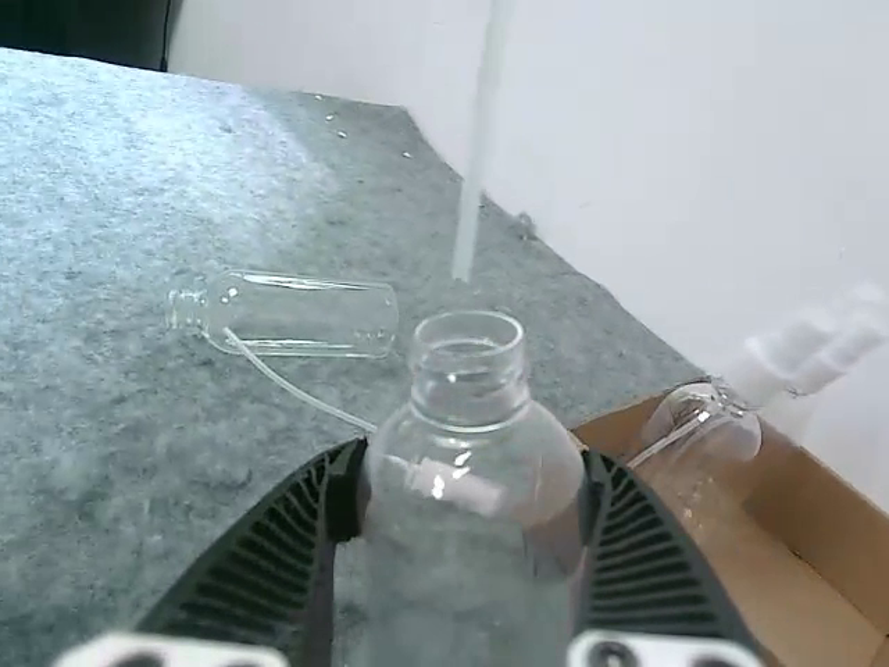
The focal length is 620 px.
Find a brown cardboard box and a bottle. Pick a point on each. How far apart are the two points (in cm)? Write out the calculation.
Brown cardboard box: at (800, 566), depth ≈ 35.0 cm
Bottle: at (474, 527), depth ≈ 11.1 cm
Gap across the image ≈ 21.1 cm
Depth gap = 35.0 - 11.1 = 23.9 cm
Straight-line distance = sqrt(gap across the image^2 + depth gap^2) = sqrt(21.1^2 + 23.9^2) = 31.9 cm
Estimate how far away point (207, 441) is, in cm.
27.0
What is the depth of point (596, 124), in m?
0.569
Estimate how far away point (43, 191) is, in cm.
38.1
